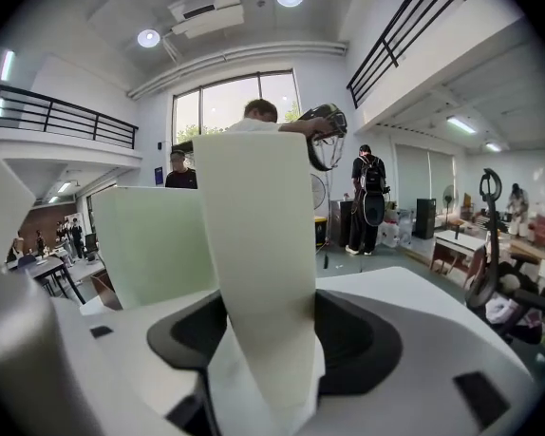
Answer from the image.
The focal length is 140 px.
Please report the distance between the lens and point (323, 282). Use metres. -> 0.43 m
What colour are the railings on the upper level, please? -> The railings are black.
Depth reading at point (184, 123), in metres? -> 3.14 m
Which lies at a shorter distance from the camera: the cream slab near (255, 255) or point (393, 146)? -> the cream slab near (255, 255)
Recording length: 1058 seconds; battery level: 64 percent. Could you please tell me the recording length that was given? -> 1058 seconds
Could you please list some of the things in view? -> People, pale slabs, windows, railings, tables, lights, a fan
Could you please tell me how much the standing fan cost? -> Sorry, the photo can't tell me that.
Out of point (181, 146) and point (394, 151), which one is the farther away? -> point (181, 146)
